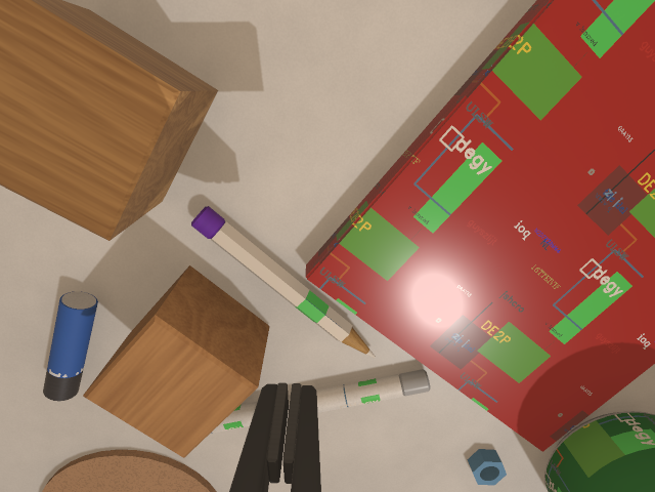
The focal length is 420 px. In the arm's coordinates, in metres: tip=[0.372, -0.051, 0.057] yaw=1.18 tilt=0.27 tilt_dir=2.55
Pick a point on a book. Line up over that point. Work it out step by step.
Book: pixel (522, 223)
Going straight down, the gripper lands at: (300, 270)
Offset right in the image ≈ 0.088 m
Offset up in the image ≈ 0.028 m
Image right, in the arm's axes = (cos(yaw), sin(yaw)) = (cos(1.18), sin(1.18)) = (0.381, 0.925)
Image up, in the arm's axes = (-sin(yaw), cos(yaw)) = (-0.925, 0.381)
Move = offset right * image right + offset up * image up = 0.088 * (0.381, 0.925) + 0.028 * (-0.925, 0.381) = (0.008, 0.092) m
Goal = tip + move = (0.372, -0.051) + (0.008, 0.092) = (0.380, 0.041) m
Length of the move = sqrt(0.008^2 + 0.092^2) = 0.092 m
Lined up to begin with (within 0.02 m)? 0.092 >= 0.02, so no
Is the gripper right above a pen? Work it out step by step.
Pen: pixel (345, 396)
Going straight down, the gripper lands at: (300, 270)
Offset right in the image ≈ 0.022 m
Offset up in the image ≈ -0.060 m
Image right, in the arm's axes = (cos(yaw), sin(yaw)) = (cos(1.18), sin(1.18)) = (0.381, 0.925)
Image up, in the arm's axes = (-sin(yaw), cos(yaw)) = (-0.925, 0.381)
Move = offset right * image right + offset up * image up = 0.022 * (0.381, 0.925) + (-0.060) * (-0.925, 0.381) = (0.064, -0.003) m
Goal = tip + move = (0.372, -0.051) + (0.064, -0.003) = (0.436, -0.054) m
Length of the move = sqrt(0.064^2 + (-0.003)^2) = 0.064 m
Lined up (within 0.02 m)? 0.064 >= 0.02, so no
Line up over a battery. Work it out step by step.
Battery: pixel (70, 344)
Going straight down, the gripper lands at: (300, 270)
Offset right in the image ≈ -0.098 m
Offset up in the image ≈ -0.030 m
Image right, in the arm's axes = (cos(yaw), sin(yaw)) = (cos(1.18), sin(1.18)) = (0.381, 0.925)
Image up, in the arm's axes = (-sin(yaw), cos(yaw)) = (-0.925, 0.381)
Move = offset right * image right + offset up * image up = -0.098 * (0.381, 0.925) + (-0.030) * (-0.925, 0.381) = (-0.010, -0.102) m
Goal = tip + move = (0.372, -0.051) + (-0.010, -0.102) = (0.362, -0.153) m
Length of the move = sqrt((-0.010)^2 + (-0.102)^2) = 0.102 m
Lined up to begin with (within 0.02 m)? 0.102 >= 0.02, so no
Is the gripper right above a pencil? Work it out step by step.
Pencil: pixel (276, 278)
Going straight down, the gripper lands at: (300, 270)
Offset right in the image ≈ -0.010 m
Offset up in the image ≈ 0.001 m
Image right, in the arm's axes = (cos(yaw), sin(yaw)) = (cos(1.18), sin(1.18)) = (0.381, 0.925)
Image up, in the arm's axes = (-sin(yaw), cos(yaw)) = (-0.925, 0.381)
Move = offset right * image right + offset up * image up = -0.010 * (0.381, 0.925) + 0.001 * (-0.925, 0.381) = (-0.005, -0.009) m
Goal = tip + move = (0.372, -0.051) + (-0.005, -0.009) = (0.367, -0.060) m
Length of the move = sqrt((-0.005)^2 + (-0.009)^2) = 0.010 m
Lined up (within 0.02 m)? 0.010 < 0.02, so yes
